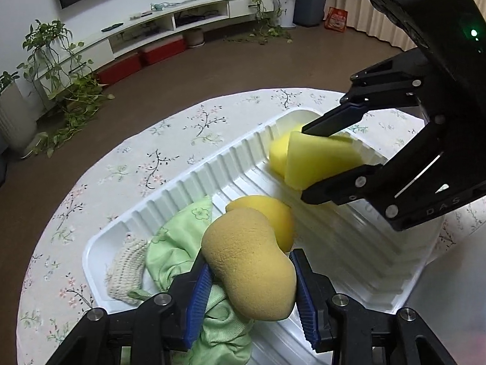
Question: Is the tan peanut-shaped sponge at column 248, row 265 narrow enough for the jaws at an opening of 8 centimeters?
Answer: Yes

Question: Going from the green cloth at column 180, row 249 to the floral cloth at column 132, row 167, what are the camera-frame left/right, up/down and forward/back distances?
Answer: 9.0 centimeters left, then 6.7 centimeters up, then 9.9 centimeters forward

Question: If the robot picked up the floral cloth at column 132, row 167 and carried it to the tan peanut-shaped sponge at column 248, row 265, would that object end up farther from the camera or closer to it than where it started?
Answer: Closer

Question: Answer farther or closer: relative to the camera, which way must the tan peanut-shaped sponge at column 248, row 265 move to reach the white ribbed tray at column 192, row 182?
Answer: Farther

Question: The floral cloth at column 132, row 167: which way does the tan peanut-shaped sponge at column 248, row 265 have to move to get there, right or left?
Answer: Left

